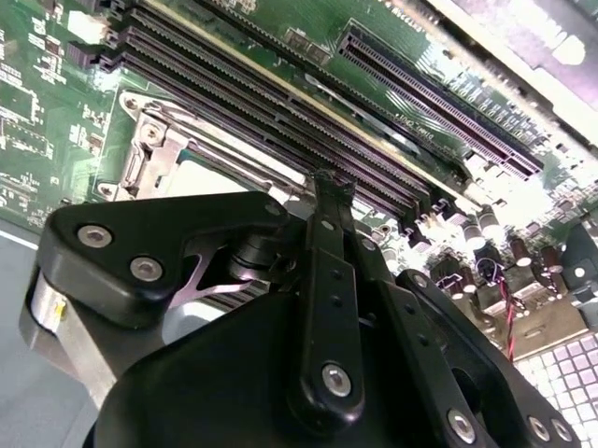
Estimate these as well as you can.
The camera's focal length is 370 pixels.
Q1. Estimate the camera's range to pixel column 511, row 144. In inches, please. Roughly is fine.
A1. 5 inches.

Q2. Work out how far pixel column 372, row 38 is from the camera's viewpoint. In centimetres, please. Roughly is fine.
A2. 12 centimetres.

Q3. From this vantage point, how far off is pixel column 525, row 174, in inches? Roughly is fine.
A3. 5 inches.

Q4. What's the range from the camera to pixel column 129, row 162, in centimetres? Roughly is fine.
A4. 16 centimetres.

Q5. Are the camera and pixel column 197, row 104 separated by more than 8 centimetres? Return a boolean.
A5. True

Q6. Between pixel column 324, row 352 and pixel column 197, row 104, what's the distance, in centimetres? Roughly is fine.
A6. 11 centimetres.

